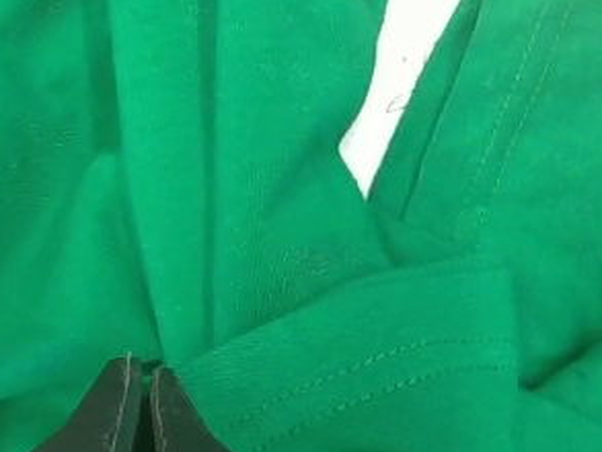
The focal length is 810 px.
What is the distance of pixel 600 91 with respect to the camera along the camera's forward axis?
222 millimetres

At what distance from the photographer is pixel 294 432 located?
0.519 feet

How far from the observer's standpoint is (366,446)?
16.3 cm

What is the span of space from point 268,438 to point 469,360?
4.6cm

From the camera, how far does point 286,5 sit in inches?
6.75

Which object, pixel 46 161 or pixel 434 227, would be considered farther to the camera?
pixel 434 227

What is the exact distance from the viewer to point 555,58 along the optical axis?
0.22 metres

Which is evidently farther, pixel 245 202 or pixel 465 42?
pixel 465 42

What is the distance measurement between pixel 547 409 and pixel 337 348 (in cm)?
6.5

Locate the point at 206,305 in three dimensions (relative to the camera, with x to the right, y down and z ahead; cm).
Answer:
(-2.0, 1.7, 17.3)

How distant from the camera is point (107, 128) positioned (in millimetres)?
195

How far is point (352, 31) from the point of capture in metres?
0.18

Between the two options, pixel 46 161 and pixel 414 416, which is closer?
pixel 414 416

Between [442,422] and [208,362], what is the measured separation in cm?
4.9

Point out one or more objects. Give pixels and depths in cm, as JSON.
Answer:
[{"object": "green t-shirt", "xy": [21, 155], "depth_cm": 18.6}]

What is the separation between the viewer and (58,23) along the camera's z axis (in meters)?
0.20

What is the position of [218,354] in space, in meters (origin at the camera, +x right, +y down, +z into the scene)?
(-0.016, 0.025, 0.158)
